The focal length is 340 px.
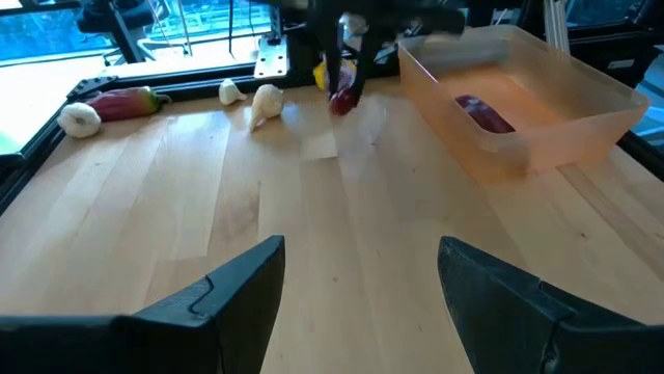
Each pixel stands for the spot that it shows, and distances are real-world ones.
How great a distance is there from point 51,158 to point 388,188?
0.440 m

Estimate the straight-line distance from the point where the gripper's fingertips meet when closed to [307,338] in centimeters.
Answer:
17.4

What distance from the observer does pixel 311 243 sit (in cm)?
31.7

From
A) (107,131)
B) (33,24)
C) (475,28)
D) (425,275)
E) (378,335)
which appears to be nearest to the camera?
(378,335)

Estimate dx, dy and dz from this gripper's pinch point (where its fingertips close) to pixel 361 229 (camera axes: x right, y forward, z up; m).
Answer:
(0.015, 0.216, -0.018)

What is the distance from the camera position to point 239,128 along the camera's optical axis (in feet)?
1.522

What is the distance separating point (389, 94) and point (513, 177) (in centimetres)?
22.3

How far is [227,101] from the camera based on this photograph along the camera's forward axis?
1.651 feet

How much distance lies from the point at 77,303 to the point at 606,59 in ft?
2.648

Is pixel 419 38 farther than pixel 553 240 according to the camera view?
Yes

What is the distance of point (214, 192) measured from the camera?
375 millimetres

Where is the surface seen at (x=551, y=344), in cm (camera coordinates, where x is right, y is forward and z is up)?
(3.7, 5.7, -2.6)

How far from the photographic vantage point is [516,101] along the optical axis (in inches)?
18.58

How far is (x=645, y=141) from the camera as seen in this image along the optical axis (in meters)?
0.387

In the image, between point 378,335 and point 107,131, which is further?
point 107,131

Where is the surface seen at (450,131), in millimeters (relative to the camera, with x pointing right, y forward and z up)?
(133, 386, 68)

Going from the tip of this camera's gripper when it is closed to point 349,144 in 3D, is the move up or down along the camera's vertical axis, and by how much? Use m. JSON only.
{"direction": "up", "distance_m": 0.076}

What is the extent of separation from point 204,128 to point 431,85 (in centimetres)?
30.8

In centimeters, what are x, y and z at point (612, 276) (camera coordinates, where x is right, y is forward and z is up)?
(22.8, 27.3, -7.1)

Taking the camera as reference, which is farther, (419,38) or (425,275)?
(419,38)

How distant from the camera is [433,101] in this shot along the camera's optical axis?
414 mm

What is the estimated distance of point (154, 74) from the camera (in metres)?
0.569

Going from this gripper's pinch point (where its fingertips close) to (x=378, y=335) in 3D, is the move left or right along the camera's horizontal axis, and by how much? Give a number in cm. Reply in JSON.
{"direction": "right", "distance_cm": 2.2}

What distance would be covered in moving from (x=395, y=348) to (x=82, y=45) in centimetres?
379.2

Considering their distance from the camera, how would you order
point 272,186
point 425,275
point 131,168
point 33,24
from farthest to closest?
point 33,24
point 131,168
point 272,186
point 425,275

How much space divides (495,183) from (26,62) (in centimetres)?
400.3

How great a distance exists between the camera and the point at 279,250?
0.093 metres
